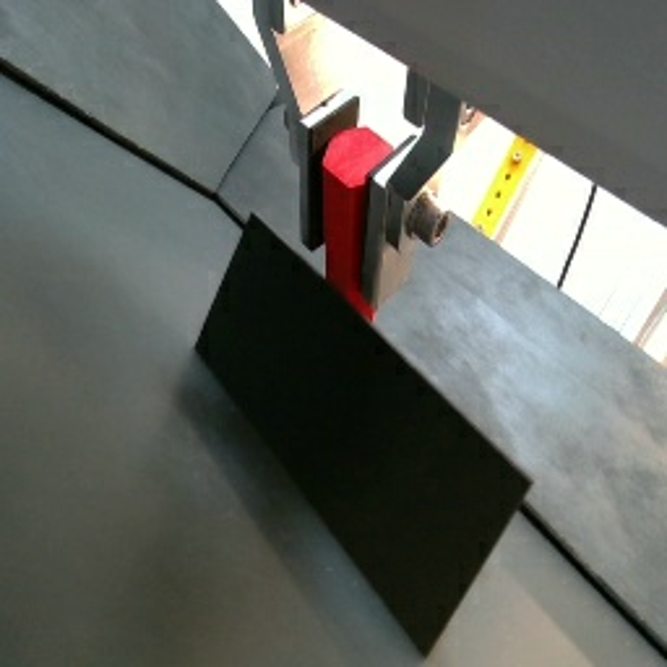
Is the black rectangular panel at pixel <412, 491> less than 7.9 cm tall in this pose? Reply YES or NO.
YES
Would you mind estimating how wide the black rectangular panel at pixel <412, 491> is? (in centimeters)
4.8 cm
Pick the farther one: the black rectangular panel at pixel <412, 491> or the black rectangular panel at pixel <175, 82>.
The black rectangular panel at pixel <175, 82>
